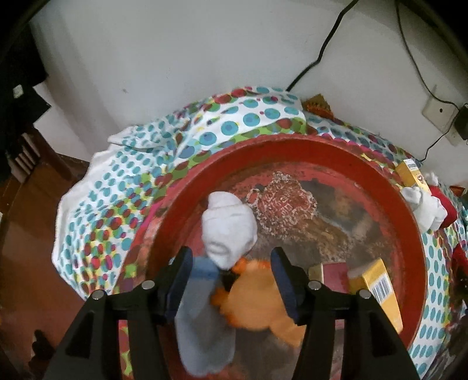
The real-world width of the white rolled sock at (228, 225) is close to 46 mm.
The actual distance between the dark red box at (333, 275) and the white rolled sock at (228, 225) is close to 103 mm.
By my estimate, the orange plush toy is 113 mm from the camera.
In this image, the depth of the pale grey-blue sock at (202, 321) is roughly 105 mm.
